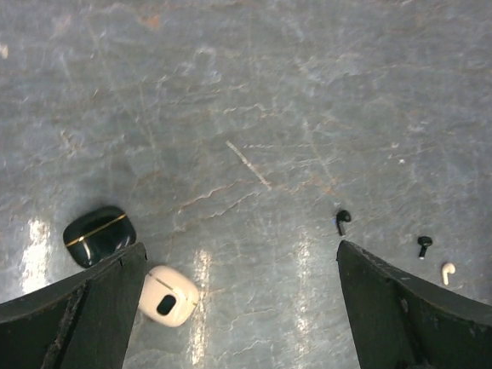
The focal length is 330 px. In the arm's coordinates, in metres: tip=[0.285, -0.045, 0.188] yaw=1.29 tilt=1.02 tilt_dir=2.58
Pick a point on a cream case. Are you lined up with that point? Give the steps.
Cream case: at (168, 298)
Spot straight below the gripper: (164, 240)
Error right in the image ≈ 0.000 m
Error up in the image ≈ -0.050 m
Image right, in the arm's axes = (cos(yaw), sin(yaw)) = (cos(1.29), sin(1.29)) = (0.277, 0.961)
Image up, in the arm's axes = (-sin(yaw), cos(yaw)) = (-0.961, 0.277)
Move = error right × image right + error up × image up = 0.000 × (0.277, 0.961) + (-0.050) × (-0.961, 0.277) = (0.048, -0.014) m
Target = tip + move = (0.285, -0.045) + (0.048, -0.014) = (0.333, -0.059) m
Length of the move = √(0.048² + (-0.014)²) = 0.050 m
Lined up (within 0.02 m)? 0.050 ≥ 0.02, so no
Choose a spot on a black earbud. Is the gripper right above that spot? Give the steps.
Black earbud: at (343, 216)
Spot straight below the gripper: (164, 240)
Error right in the image ≈ 0.205 m
Error up in the image ≈ 0.026 m
Image right, in the arm's axes = (cos(yaw), sin(yaw)) = (cos(1.29), sin(1.29)) = (0.277, 0.961)
Image up, in the arm's axes = (-sin(yaw), cos(yaw)) = (-0.961, 0.277)
Move = error right × image right + error up × image up = 0.205 × (0.277, 0.961) + 0.026 × (-0.961, 0.277) = (0.032, 0.204) m
Target = tip + move = (0.285, -0.045) + (0.032, 0.204) = (0.317, 0.159) m
Length of the move = √(0.032² + 0.204²) = 0.206 m
Lined up (within 0.02 m)? 0.206 ≥ 0.02, so no
